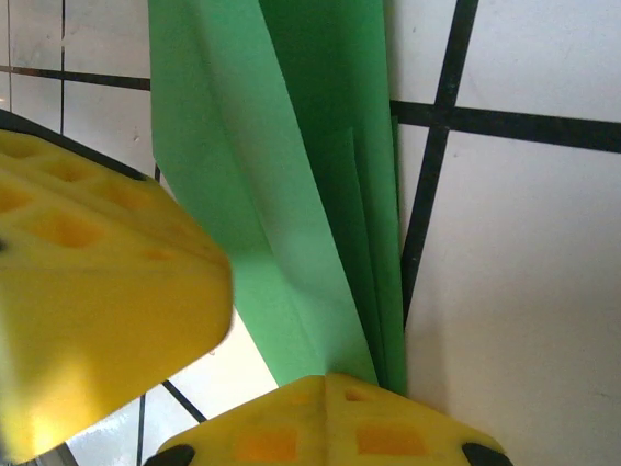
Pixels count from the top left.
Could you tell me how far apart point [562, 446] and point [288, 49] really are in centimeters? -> about 8.8 cm
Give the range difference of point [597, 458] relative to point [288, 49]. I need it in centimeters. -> about -3.1 cm
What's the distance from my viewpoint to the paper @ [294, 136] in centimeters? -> about 8.7 cm
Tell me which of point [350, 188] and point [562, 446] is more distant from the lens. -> point [350, 188]
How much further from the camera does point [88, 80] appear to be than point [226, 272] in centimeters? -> about 10.5 cm
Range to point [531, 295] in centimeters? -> about 6.6 cm
